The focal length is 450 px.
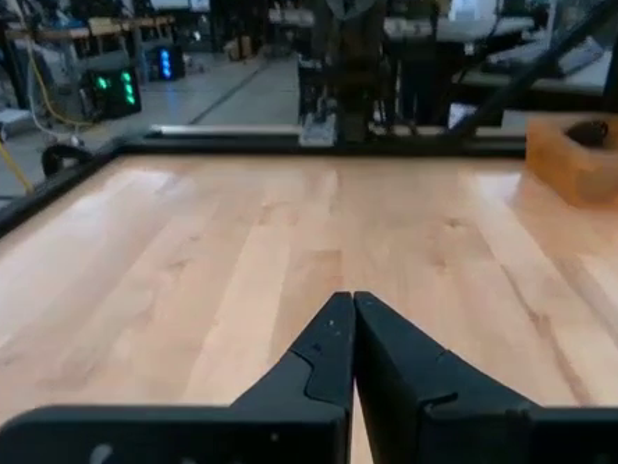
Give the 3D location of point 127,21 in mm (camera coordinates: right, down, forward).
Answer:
(-1963, -2271, 4861)

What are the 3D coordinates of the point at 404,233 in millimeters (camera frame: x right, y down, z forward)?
(95, 1, 449)

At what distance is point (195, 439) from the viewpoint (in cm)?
3.5

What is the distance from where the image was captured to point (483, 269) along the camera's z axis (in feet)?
1.262

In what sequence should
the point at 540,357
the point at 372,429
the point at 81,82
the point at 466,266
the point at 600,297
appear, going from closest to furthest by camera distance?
the point at 372,429, the point at 540,357, the point at 600,297, the point at 466,266, the point at 81,82

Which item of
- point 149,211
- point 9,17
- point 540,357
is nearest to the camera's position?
point 540,357

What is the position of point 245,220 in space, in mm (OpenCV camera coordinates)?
(-68, -12, 484)

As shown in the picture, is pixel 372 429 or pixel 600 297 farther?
pixel 600 297

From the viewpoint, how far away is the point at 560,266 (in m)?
0.385

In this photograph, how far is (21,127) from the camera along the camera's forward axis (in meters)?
3.871

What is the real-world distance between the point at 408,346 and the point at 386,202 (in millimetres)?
455

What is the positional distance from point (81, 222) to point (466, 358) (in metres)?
0.413

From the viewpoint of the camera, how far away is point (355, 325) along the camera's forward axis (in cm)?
8.7

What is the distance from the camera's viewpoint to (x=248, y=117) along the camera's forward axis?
3942 millimetres

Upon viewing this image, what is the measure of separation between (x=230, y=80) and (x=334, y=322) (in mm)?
5700

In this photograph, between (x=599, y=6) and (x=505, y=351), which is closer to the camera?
(x=505, y=351)

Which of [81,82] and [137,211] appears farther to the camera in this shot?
[81,82]

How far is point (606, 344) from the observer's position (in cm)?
28.9

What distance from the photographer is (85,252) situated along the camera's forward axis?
0.423 meters

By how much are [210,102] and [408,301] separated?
464.1cm

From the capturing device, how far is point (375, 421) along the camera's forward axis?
82 millimetres

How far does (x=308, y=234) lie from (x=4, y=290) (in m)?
0.267

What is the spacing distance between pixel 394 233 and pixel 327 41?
0.690 ft
